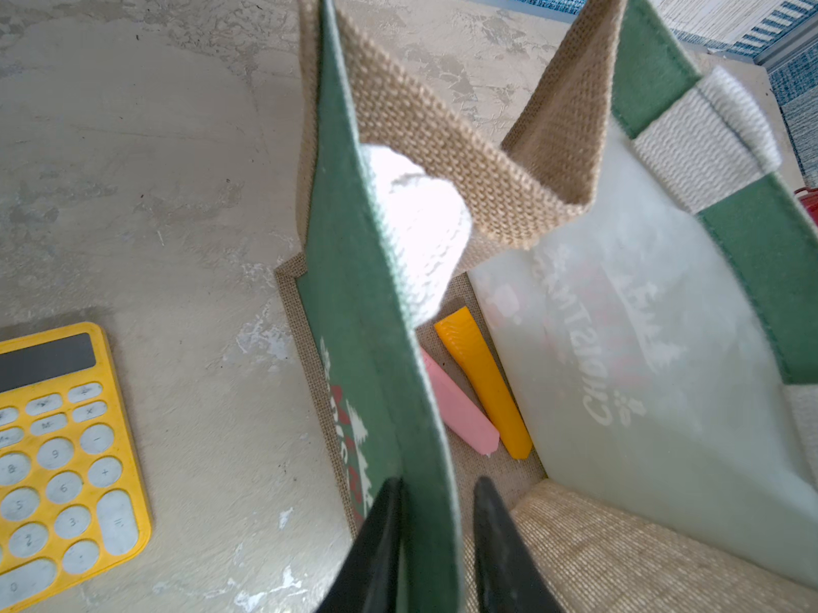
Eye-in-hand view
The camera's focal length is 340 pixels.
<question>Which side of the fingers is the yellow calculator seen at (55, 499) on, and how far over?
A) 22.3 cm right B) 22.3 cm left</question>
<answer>B</answer>
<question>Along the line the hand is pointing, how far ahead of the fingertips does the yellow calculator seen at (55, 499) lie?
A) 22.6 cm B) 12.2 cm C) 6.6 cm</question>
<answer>C</answer>
